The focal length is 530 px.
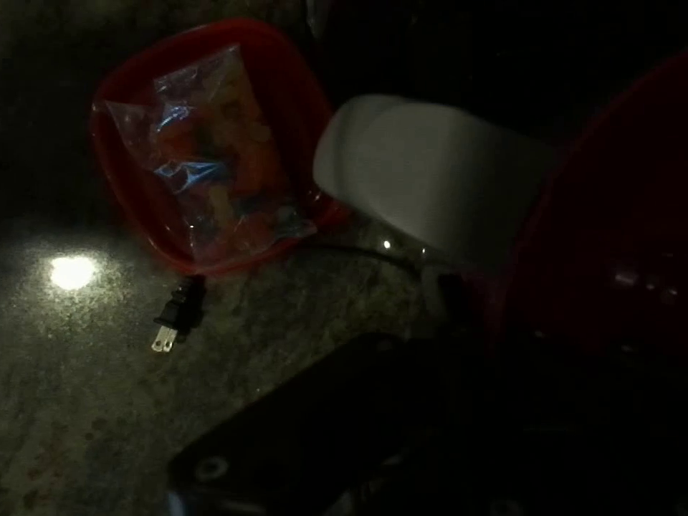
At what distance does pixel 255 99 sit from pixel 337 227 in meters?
0.11

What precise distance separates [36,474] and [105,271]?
0.16 meters

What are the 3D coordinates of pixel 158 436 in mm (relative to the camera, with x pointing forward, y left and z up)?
(401, 138, -133)

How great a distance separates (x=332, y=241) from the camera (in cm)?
39.6

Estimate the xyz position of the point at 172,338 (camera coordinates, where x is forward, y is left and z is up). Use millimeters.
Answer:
(379, 121, -57)

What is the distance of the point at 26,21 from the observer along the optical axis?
0.36m

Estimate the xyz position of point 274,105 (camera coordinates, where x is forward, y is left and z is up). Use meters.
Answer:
(0.372, 0.048, 0.107)

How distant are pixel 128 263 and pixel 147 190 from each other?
2.22 inches

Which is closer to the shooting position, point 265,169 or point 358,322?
point 265,169

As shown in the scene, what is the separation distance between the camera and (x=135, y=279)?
387 mm

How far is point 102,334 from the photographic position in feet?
1.28

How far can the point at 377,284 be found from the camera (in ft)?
1.32

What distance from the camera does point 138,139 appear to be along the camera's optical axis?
0.34 m

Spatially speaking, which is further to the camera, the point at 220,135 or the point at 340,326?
the point at 340,326

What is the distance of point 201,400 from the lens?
401 millimetres

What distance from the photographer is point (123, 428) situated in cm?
39.8

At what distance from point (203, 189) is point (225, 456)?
290mm

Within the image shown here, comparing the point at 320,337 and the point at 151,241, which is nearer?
the point at 151,241

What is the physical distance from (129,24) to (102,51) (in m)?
0.03

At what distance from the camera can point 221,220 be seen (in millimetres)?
358

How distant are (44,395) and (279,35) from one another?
0.997 feet
